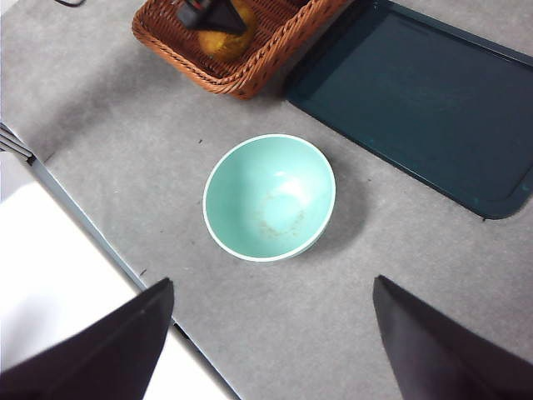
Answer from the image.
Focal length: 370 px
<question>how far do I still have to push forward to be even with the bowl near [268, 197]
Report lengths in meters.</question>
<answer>0.25 meters.</answer>
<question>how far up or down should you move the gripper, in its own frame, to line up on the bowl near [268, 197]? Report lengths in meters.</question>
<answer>Down 0.07 meters.</answer>
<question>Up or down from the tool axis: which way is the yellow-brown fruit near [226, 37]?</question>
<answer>Up.</answer>
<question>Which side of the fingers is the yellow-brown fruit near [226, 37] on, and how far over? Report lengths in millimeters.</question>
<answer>Left 51 millimeters.</answer>
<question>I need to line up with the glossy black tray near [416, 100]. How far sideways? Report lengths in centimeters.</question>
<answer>Right 14 centimeters.</answer>
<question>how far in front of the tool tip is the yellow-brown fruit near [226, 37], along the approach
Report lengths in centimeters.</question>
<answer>35 centimeters.</answer>
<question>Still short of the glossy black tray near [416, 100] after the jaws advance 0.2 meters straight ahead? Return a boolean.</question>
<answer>True</answer>
